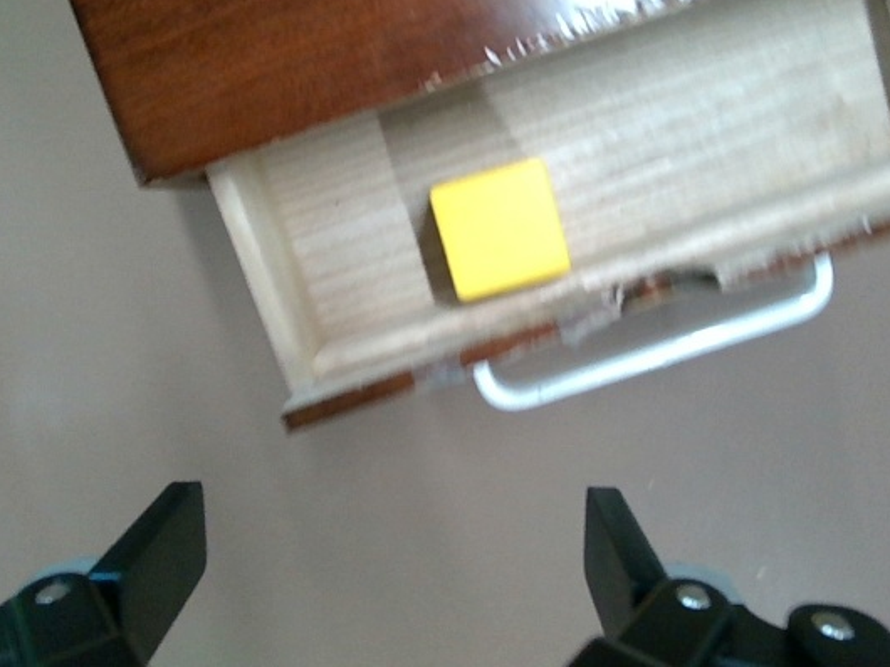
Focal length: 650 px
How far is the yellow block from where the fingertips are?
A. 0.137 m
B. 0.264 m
A
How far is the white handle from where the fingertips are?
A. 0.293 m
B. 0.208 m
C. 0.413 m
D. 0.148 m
B
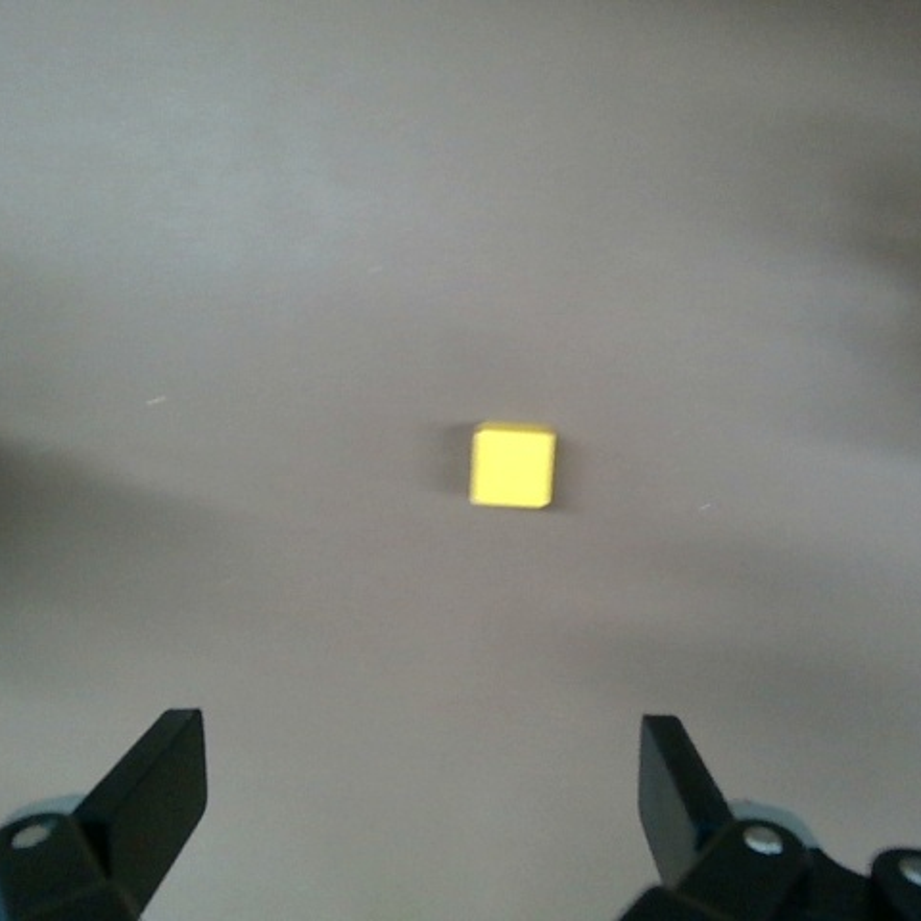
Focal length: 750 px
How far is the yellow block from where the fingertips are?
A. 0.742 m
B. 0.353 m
B
